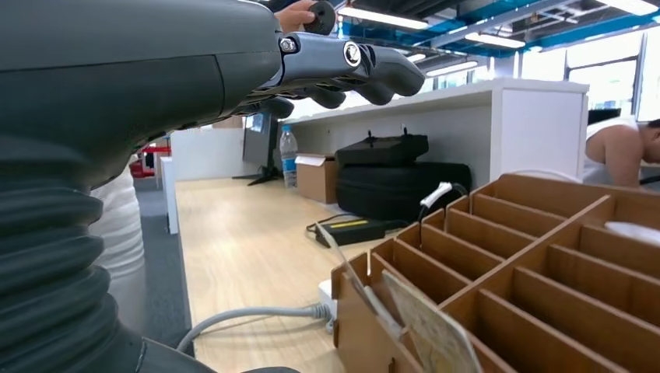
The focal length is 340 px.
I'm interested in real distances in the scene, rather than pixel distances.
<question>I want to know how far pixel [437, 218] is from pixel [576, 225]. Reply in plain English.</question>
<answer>In the real scene, pixel [437, 218] and pixel [576, 225] are separated by 0.106 meters, point to point.</answer>
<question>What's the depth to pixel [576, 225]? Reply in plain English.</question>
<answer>The image puts pixel [576, 225] at a depth of 0.195 meters.</answer>
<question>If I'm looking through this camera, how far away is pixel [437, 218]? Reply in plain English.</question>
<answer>Pixel [437, 218] sits 0.288 meters from the camera.</answer>
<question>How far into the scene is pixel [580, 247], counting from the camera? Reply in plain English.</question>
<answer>Pixel [580, 247] has a depth from the camera of 0.198 meters.</answer>
